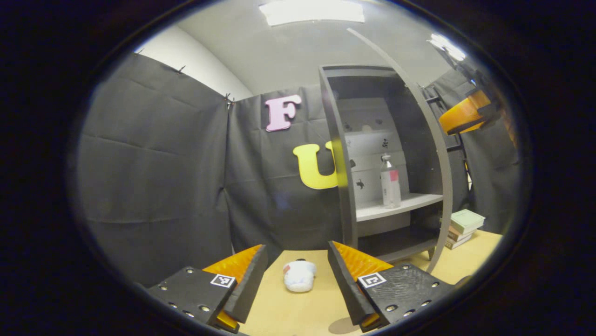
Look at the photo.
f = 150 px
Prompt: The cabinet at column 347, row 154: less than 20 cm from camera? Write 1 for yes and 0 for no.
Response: 0

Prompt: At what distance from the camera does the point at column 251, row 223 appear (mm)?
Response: roughly 965 mm

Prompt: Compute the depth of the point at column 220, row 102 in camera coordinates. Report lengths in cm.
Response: roughly 110 cm

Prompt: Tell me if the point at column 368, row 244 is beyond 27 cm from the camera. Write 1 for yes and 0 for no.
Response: 1

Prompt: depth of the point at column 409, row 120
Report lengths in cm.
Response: roughly 53 cm

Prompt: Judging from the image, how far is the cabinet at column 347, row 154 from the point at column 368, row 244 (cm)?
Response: roughly 48 cm

